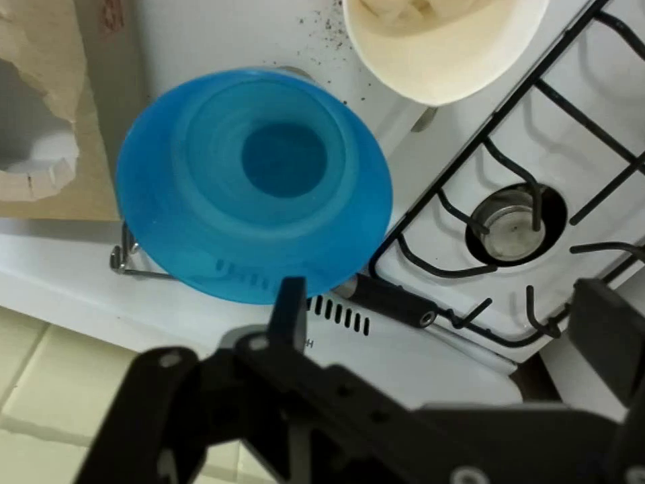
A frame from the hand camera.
Work out how far point (604, 246) is from the camera's viewpoint. A rough figure will do. Tell me briefly. -> Close to 43 cm.
i need the depth for point (41, 119)
A rough figure will do. Tell me briefly. -> Roughly 33 cm from the viewpoint.
camera to the cup at (441, 74) distance pls
A rough figure will do. Tell me briefly. -> The depth is 24 cm.
Find how much deeper point (639, 35) is than point (140, 122) in this image. A rough figure will do. Tell me briefly. -> 17 cm more distance.
Is point (542, 109) nearer the camera than point (44, 47) is? -> No
